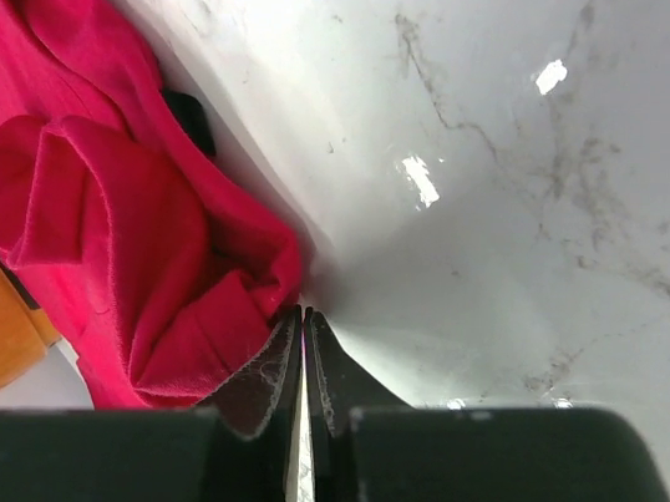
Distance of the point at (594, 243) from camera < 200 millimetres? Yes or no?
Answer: yes
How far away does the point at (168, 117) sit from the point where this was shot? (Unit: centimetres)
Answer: 13.3 centimetres
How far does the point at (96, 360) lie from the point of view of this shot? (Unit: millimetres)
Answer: 473 millimetres
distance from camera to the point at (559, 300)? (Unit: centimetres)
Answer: 9.3 centimetres
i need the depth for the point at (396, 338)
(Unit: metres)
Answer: 0.134 metres
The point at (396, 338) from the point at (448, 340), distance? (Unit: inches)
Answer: 0.7 inches
